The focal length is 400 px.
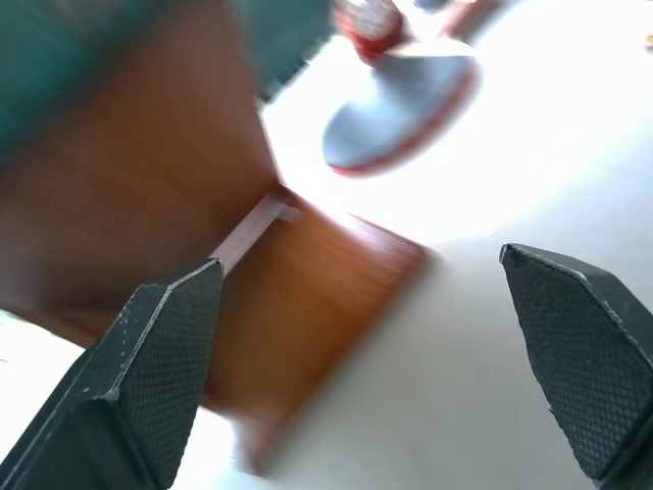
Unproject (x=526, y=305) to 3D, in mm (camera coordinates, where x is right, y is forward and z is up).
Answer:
(46, 92, -14)

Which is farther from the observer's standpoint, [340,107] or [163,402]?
[340,107]

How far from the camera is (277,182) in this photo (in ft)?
1.20

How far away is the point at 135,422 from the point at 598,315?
77mm

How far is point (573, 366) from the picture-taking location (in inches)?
2.92

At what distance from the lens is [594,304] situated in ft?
0.22

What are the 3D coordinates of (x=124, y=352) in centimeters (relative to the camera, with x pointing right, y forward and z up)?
(-3.1, 6.2, -1.6)

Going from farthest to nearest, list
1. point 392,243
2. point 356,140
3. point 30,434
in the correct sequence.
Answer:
1. point 356,140
2. point 392,243
3. point 30,434

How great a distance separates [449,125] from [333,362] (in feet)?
0.64

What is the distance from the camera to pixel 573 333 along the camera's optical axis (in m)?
0.07

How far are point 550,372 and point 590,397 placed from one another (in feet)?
0.04

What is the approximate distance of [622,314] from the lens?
0.06 meters

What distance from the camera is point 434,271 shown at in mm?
227

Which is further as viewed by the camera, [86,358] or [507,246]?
[507,246]

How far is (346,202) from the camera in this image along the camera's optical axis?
0.32m

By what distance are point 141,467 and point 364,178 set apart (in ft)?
0.94

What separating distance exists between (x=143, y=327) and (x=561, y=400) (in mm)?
80

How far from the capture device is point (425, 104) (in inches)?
12.77

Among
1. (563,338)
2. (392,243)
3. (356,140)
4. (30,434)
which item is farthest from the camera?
(356,140)

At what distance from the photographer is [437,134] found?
0.31 m

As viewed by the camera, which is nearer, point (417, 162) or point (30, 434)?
point (30, 434)

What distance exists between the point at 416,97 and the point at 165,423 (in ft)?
1.09

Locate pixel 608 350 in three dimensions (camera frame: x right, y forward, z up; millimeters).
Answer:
(46, 65, -17)
